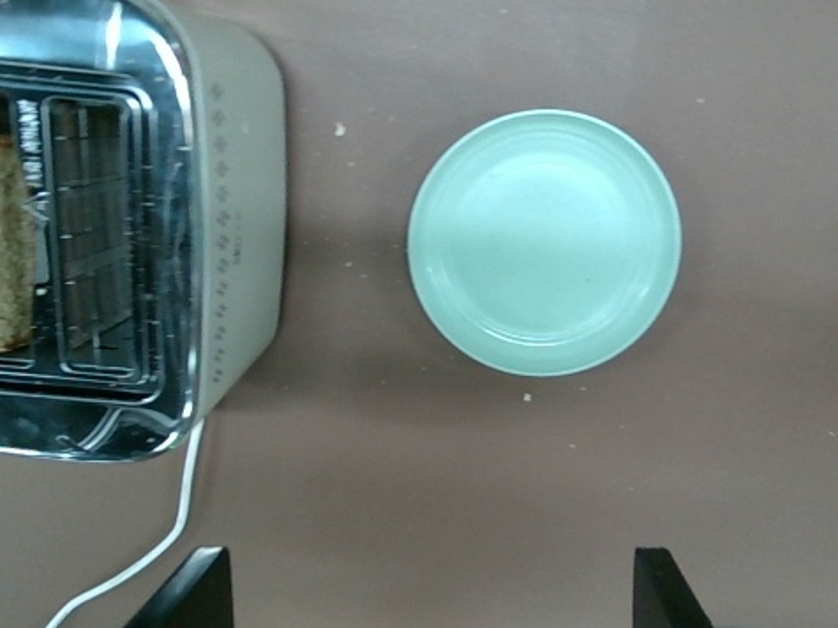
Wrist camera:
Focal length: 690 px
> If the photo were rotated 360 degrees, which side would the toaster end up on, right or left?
Left.
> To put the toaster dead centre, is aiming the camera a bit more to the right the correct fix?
No.
